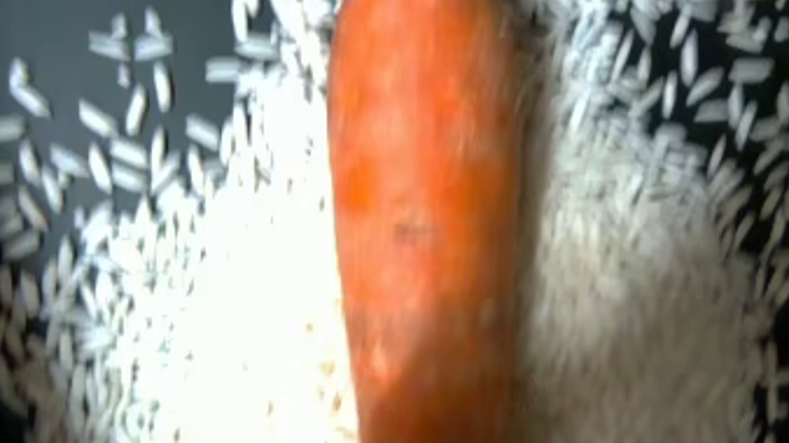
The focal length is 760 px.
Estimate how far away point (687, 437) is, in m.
0.141
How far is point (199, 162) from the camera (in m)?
0.123
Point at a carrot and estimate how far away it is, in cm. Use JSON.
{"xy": [426, 129], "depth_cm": 10.3}
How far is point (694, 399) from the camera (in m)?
0.141
